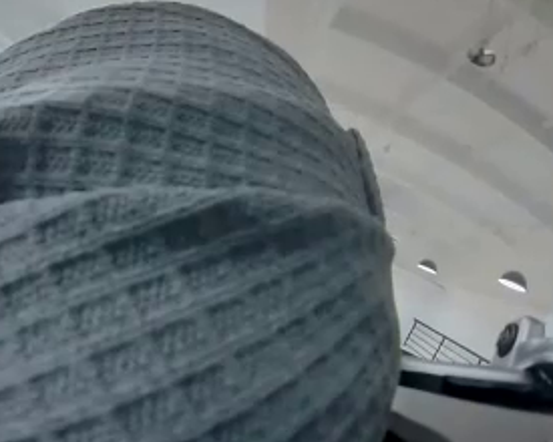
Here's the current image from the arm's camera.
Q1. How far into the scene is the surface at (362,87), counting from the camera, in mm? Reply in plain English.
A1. The z-distance from the camera to the surface at (362,87) is 4278 mm.

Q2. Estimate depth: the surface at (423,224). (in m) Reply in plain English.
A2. The surface at (423,224) appears at a camera distance of 7.042 m.

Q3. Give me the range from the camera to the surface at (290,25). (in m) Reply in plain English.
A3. From the viewpoint of this photo, the surface at (290,25) is 1.400 m away.

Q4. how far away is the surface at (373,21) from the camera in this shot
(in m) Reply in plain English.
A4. The surface at (373,21) appears at a camera distance of 3.013 m.

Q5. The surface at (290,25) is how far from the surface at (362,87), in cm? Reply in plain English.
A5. A straight line from the surface at (362,87) to the surface at (290,25) would be 322.5 cm long.

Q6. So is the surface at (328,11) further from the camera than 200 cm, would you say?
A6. yes

